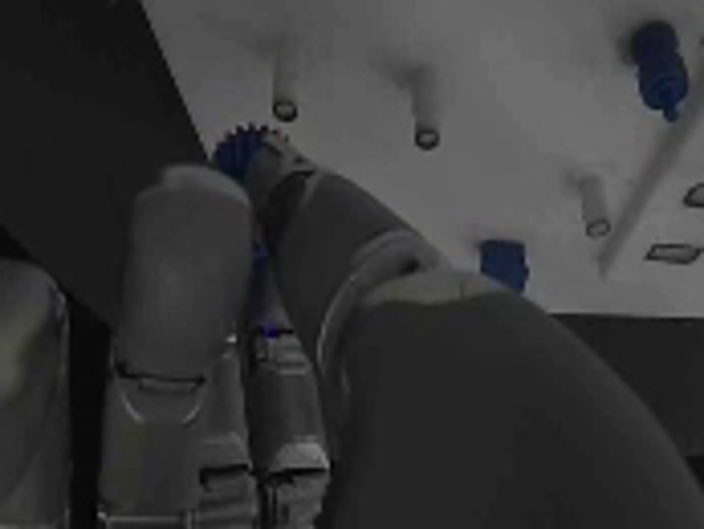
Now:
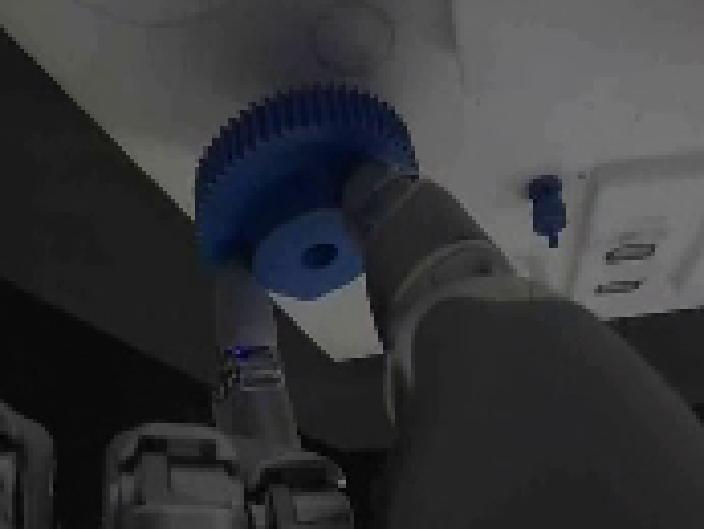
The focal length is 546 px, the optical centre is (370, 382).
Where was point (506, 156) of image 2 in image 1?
out of view
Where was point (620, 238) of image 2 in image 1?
out of view
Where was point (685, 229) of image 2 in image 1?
out of view
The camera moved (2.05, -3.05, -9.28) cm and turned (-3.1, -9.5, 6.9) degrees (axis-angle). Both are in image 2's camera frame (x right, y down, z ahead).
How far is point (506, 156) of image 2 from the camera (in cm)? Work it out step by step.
Match in image 1: out of view, so can't triangulate
Estimated depth ≈ 18.6 cm
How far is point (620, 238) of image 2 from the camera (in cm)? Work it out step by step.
Match in image 1: out of view, so can't triangulate
Estimated depth ≈ 22.7 cm
